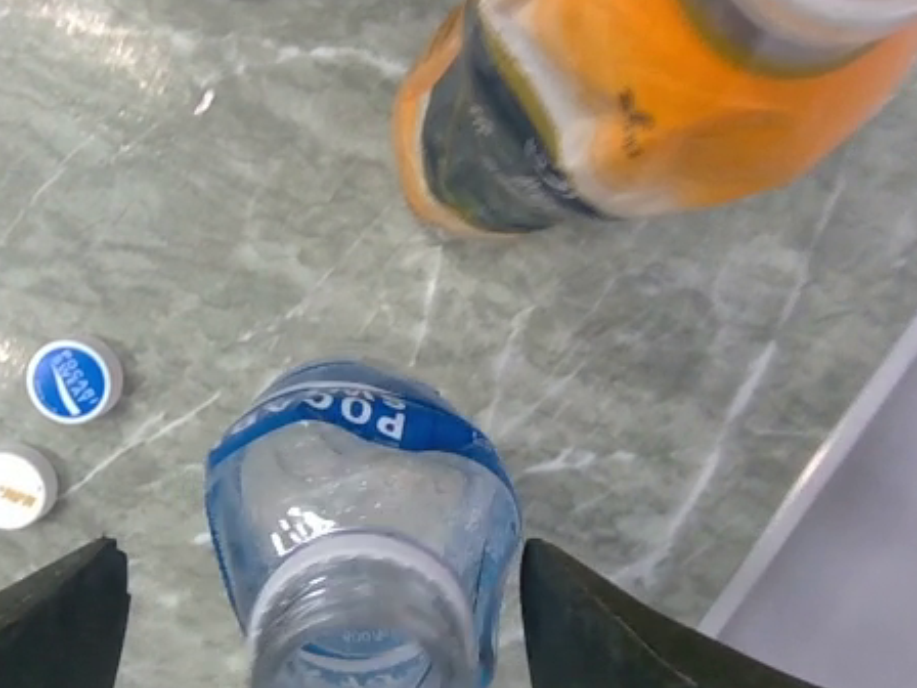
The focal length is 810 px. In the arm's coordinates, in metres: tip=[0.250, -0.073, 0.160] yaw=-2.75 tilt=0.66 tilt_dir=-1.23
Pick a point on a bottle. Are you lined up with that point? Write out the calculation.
Bottle: at (363, 510)
Going straight down, the gripper lands at: (319, 560)
Error right in the image: about 0.007 m
Error up in the image: about 0.017 m
Image right, in the arm's axes = (cos(yaw), sin(yaw)) = (cos(-2.75), sin(-2.75)) = (-0.924, -0.382)
Image up, in the arm's axes = (-sin(yaw), cos(yaw)) = (0.382, -0.924)
Move = error right * image right + error up * image up = 0.007 * (-0.924, -0.382) + 0.017 * (0.382, -0.924) = (0.000, -0.018) m
New position = tip + move = (0.250, -0.073) + (0.000, -0.018) = (0.250, -0.091) m
Length of the move = sqrt(0.000^2 + (-0.018)^2) = 0.018 m
Lined up (within 0.02 m)? 0.018 < 0.02, so yes
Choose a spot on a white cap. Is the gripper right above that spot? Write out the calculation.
White cap: at (13, 484)
Going straight down, the gripper lands at: (319, 560)
Error right in the image: about -0.111 m
Error up in the image: about -0.020 m, ignoring height (the point only appears above the landing spot because of the viewpoint)
Image right, in the arm's axes = (cos(yaw), sin(yaw)) = (cos(-2.75), sin(-2.75)) = (-0.924, -0.382)
Image up, in the arm's axes = (-sin(yaw), cos(yaw)) = (0.382, -0.924)
Move = error right * image right + error up * image up = -0.111 * (-0.924, -0.382) + (-0.020) * (0.382, -0.924) = (0.095, 0.061) m
New position = tip + move = (0.250, -0.073) + (0.095, 0.061) = (0.345, -0.012) m
Length of the move = sqrt(0.095^2 + 0.061^2) = 0.113 m
Lined up (within 0.02 m)? 0.113 >= 0.02, so no
